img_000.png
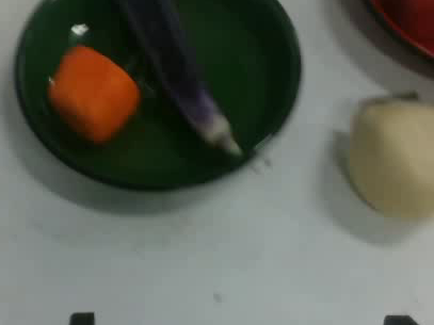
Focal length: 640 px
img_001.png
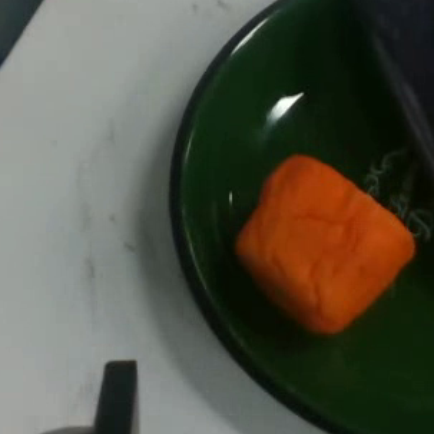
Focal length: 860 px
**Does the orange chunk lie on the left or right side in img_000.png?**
left

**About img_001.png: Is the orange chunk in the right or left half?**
right

